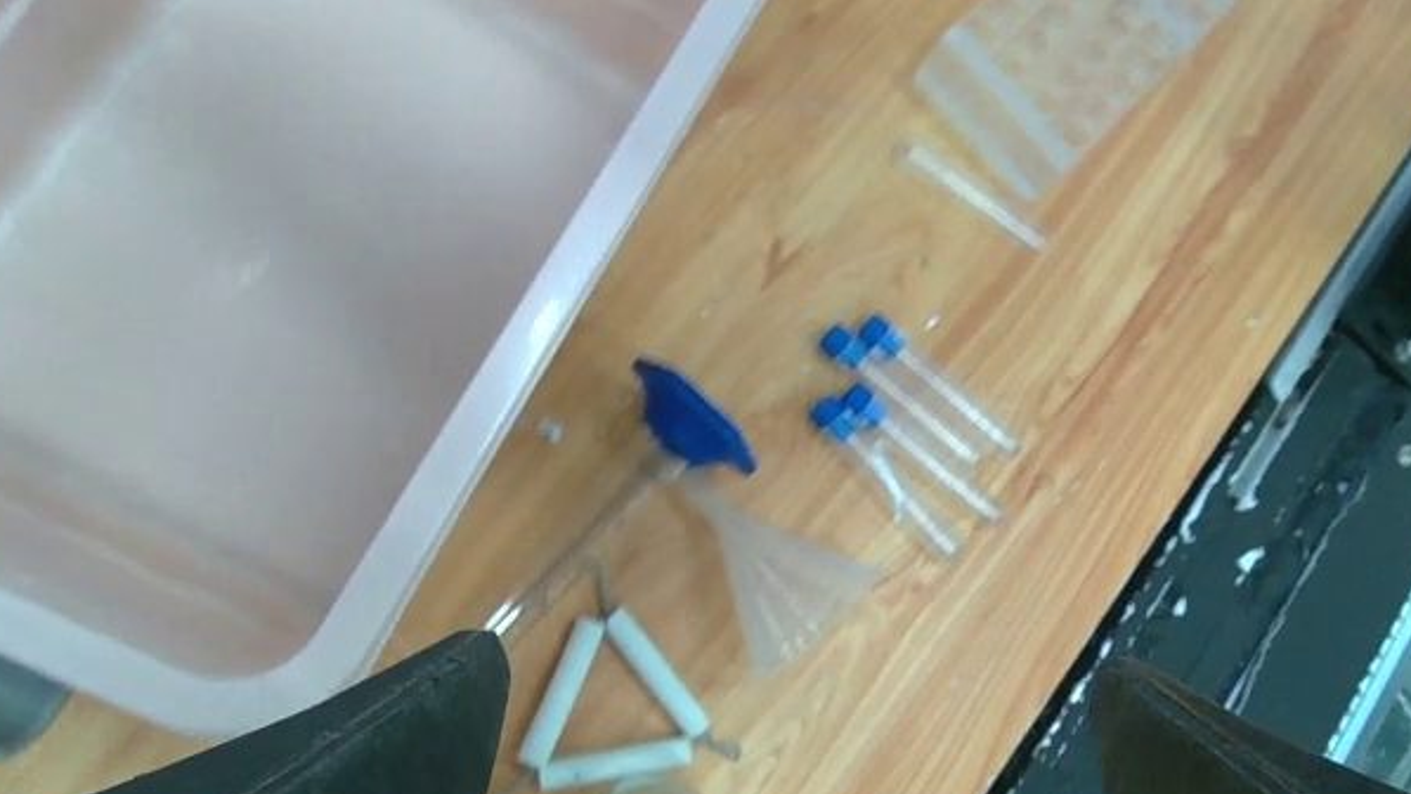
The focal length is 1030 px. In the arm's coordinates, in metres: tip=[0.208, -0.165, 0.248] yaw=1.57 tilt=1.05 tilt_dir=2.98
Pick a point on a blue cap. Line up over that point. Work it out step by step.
Blue cap: at (700, 438)
Where the gripper would land: (630, 682)
Gap right in the image ≈ 0.017 m
Gap up in the image ≈ 0.085 m
Image right, in the arm's axes = (cos(yaw), sin(yaw)) = (cos(1.57), sin(1.57)) = (0.001, 1.000)
Image up, in the arm's axes = (-sin(yaw), cos(yaw)) = (-1.000, 0.001)
Move = gap right · image right + gap up · image up = 0.017 · (0.001, 1.000) + 0.085 · (-1.000, 0.001) = (-0.085, 0.017) m
Goal = tip + move = (0.208, -0.165) + (-0.085, 0.017) = (0.123, -0.148) m
Distance to move = √((-0.085)² + 0.017²) = 0.087 m
Already lined up (within 0.02 m)? 0.087 ≥ 0.02, so no
